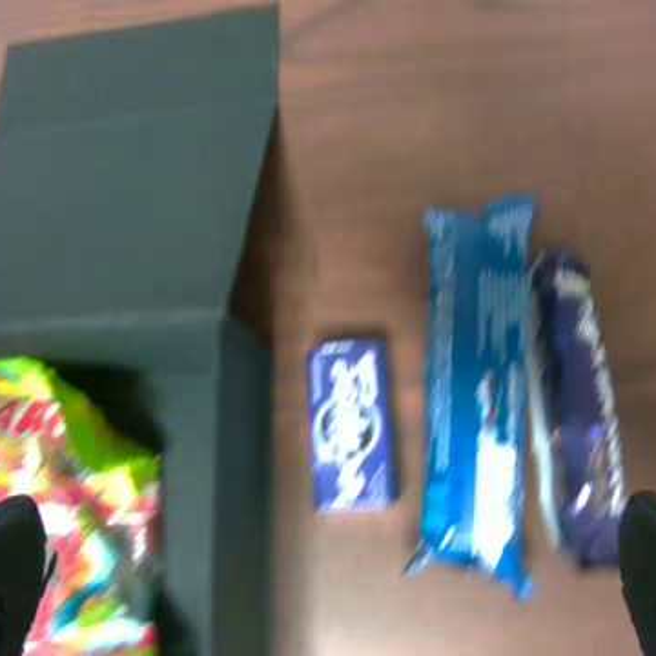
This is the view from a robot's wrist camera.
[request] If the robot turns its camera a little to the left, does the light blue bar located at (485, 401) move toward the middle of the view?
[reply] no
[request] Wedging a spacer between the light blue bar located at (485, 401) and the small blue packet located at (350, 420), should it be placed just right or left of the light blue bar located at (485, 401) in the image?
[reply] left
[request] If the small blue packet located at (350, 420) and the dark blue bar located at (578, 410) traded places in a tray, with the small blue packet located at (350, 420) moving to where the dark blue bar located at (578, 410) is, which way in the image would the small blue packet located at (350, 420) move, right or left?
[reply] right
